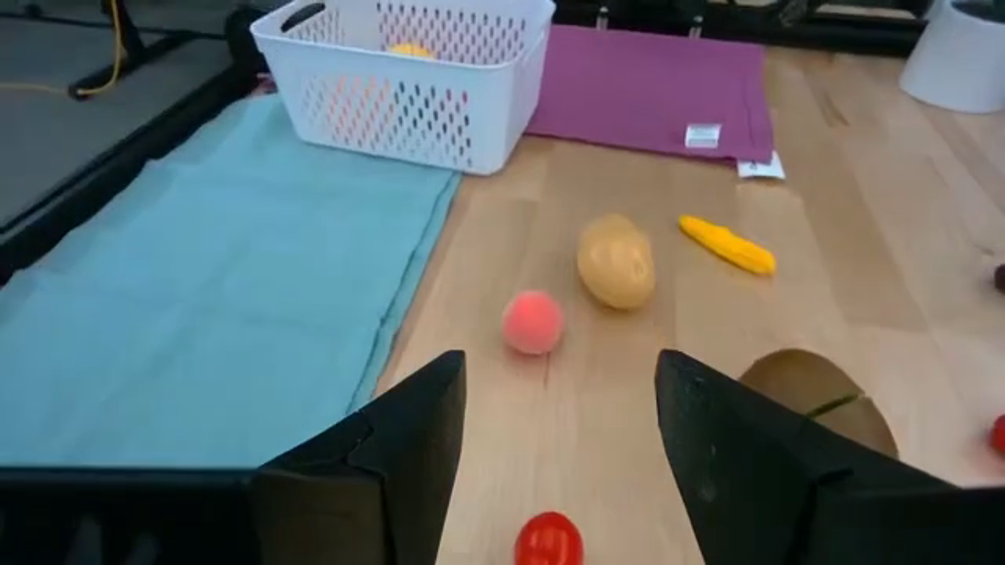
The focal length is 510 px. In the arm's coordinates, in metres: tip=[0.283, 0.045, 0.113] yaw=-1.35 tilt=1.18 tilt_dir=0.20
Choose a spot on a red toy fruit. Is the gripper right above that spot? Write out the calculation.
Red toy fruit: pixel (550, 540)
Where the gripper would land: (524, 554)
Gap right in the image ~ 0.009 m
Gap up in the image ~ 0.005 m
Image right, in the arm's axes = (cos(yaw), sin(yaw)) = (cos(-1.35), sin(-1.35)) = (0.219, -0.976)
Image up, in the arm's axes = (-sin(yaw), cos(yaw)) = (0.976, 0.219)
Move = gap right * image right + gap up * image up = 0.009 * (0.219, -0.976) + 0.005 * (0.976, 0.219) = (0.007, -0.008) m
Goal = tip + move = (0.283, 0.045) + (0.007, -0.008) = (0.290, 0.037) m
Length of the move = sqrt(0.007**2 + (-0.008)**2) = 0.011 m
Lined up (within 0.02 m)? 0.011 < 0.02, so yes
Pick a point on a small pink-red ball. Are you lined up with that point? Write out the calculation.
Small pink-red ball: pixel (531, 316)
Where the gripper would land: (524, 554)
Gap right in the image ~ 0.005 m
Gap up in the image ~ 0.105 m
Image right, in the arm's axes = (cos(yaw), sin(yaw)) = (cos(-1.35), sin(-1.35)) = (0.219, -0.976)
Image up, in the arm's axes = (-sin(yaw), cos(yaw)) = (0.976, 0.219)
Move = gap right * image right + gap up * image up = 0.005 * (0.219, -0.976) + 0.105 * (0.976, 0.219) = (0.104, 0.018) m
Goal = tip + move = (0.283, 0.045) + (0.104, 0.018) = (0.387, 0.063) m
Length of the move = sqrt(0.104**2 + 0.018**2) = 0.106 m
Lined up (within 0.02 m)? 0.106 >= 0.02, so no
